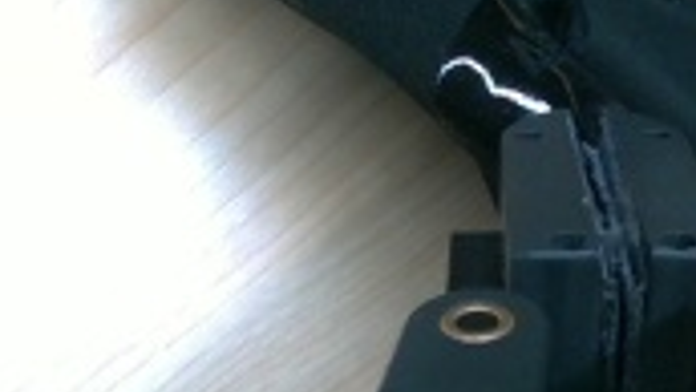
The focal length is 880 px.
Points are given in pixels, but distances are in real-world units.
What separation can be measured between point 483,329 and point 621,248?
0.062 feet

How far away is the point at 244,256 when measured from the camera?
0.491 feet

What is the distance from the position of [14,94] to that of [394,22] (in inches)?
2.72

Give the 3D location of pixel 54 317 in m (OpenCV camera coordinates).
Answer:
(-0.043, 0.018, 0.144)

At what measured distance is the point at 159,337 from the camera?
143 millimetres

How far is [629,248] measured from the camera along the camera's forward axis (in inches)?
3.38

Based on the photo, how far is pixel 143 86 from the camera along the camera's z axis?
0.16 m

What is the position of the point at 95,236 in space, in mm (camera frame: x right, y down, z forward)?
(-39, 6, 149)

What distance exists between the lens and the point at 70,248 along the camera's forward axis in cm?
14.8

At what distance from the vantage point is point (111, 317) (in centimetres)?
14.4

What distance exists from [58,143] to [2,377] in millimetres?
39

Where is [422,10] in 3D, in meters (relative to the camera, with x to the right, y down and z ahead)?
(0.011, -0.027, 0.127)

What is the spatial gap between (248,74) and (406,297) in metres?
0.05

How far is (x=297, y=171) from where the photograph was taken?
0.513ft

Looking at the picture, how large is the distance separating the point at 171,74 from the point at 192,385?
0.182 feet

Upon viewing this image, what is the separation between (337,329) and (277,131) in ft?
0.12

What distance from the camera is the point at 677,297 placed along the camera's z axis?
80mm

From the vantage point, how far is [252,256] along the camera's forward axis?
5.90 inches
